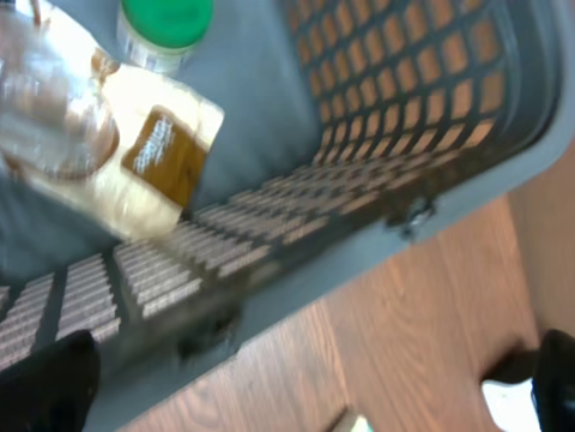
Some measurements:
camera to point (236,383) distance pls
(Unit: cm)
about 42.4 cm
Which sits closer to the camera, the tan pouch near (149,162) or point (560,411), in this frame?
point (560,411)
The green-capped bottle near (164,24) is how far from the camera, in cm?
about 29.0 cm
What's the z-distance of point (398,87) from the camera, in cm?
about 32.7 cm
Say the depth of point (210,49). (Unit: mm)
about 394 mm
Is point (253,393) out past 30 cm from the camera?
yes
